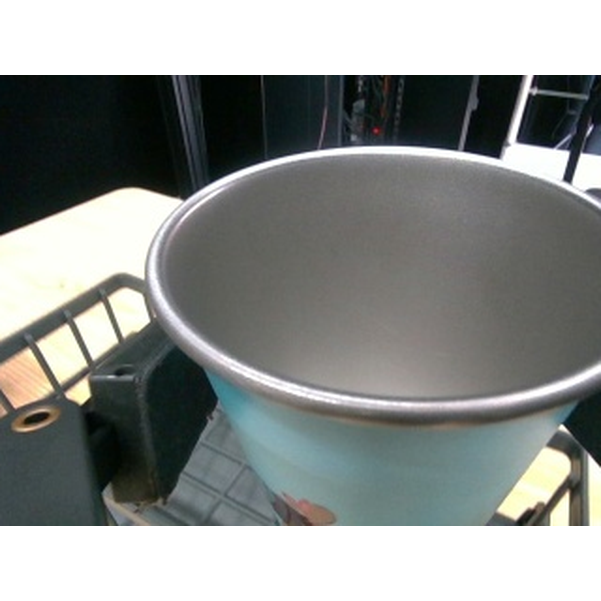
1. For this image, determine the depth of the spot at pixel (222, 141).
4.9 feet
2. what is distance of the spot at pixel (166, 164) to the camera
4.9 feet
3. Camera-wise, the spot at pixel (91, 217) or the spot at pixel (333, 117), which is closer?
the spot at pixel (91, 217)
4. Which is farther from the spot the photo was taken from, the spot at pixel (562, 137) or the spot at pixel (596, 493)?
the spot at pixel (562, 137)
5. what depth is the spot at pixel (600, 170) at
4.6 feet
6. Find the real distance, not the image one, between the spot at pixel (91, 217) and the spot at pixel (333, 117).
3.5 feet
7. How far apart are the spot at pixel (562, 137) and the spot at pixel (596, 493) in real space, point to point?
5.9 feet
